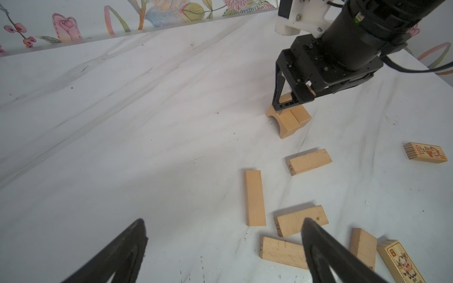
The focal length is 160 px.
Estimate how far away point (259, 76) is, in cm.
37.3
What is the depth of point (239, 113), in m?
0.323
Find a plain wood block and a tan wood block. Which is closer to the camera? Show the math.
Plain wood block: at (277, 251), depth ≈ 21.3 cm
Tan wood block: at (305, 162), depth ≈ 27.3 cm
Depths: 21.3 < 27.3
Answer: plain wood block
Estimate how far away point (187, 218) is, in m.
0.233
